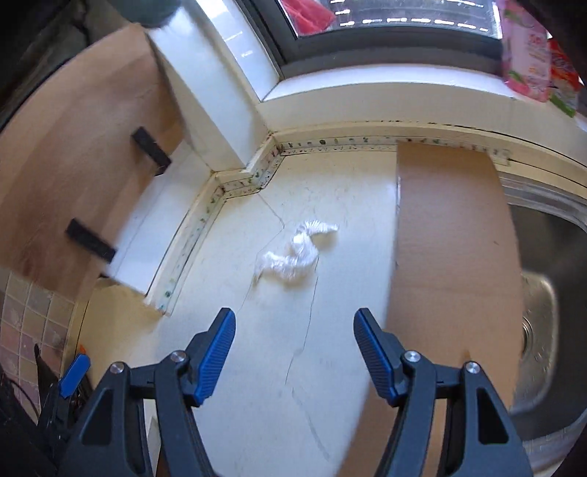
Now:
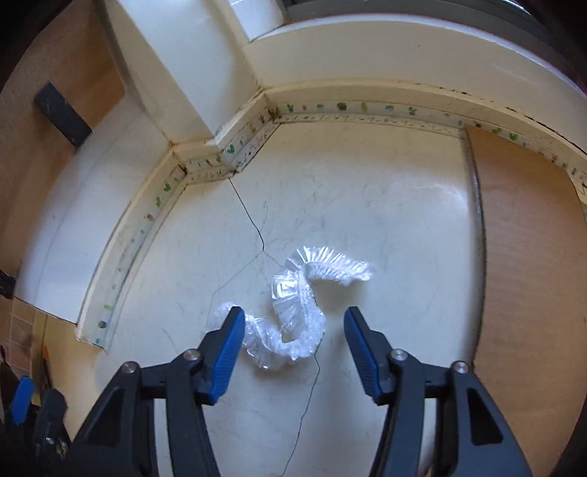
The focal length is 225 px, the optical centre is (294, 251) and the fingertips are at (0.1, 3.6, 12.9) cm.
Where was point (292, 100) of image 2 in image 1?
[291, 140]
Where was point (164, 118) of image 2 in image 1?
[208, 154]
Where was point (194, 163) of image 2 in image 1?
[231, 184]
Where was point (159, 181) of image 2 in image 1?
[207, 196]
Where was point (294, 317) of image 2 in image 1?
[303, 250]
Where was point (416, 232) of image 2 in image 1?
[363, 208]
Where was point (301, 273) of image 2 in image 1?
[305, 233]
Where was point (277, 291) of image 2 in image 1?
[294, 241]
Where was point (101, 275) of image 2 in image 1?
[169, 259]
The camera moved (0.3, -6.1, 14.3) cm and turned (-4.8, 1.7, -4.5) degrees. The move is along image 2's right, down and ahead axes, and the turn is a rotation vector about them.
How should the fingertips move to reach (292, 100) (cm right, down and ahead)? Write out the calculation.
In image 1: (291, 140)
Lens distortion: too large to triangulate
Depth by eye ≈ 22.7 cm
Right of the camera ≈ -0.2 cm
Down from the camera ≈ -18.2 cm
Offset = (right, down, depth) − fingertips = (-0.2, -18.2, 22.7) − (0.1, 3.6, 12.9) = (-0.3, -21.8, 9.8) cm
Would the fingertips close on that exact spot? no
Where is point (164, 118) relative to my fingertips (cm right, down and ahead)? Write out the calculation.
In image 1: (208, 154)
Lens distortion: too large to triangulate
Depth by eye ≈ 19.3 cm
Right of the camera ≈ -15.0 cm
Down from the camera ≈ -15.4 cm
Offset = (right, down, depth) − fingertips = (-15.0, -15.4, 19.3) − (0.1, 3.6, 12.9) = (-15.1, -19.0, 6.4) cm
Would the fingertips close on that exact spot? no
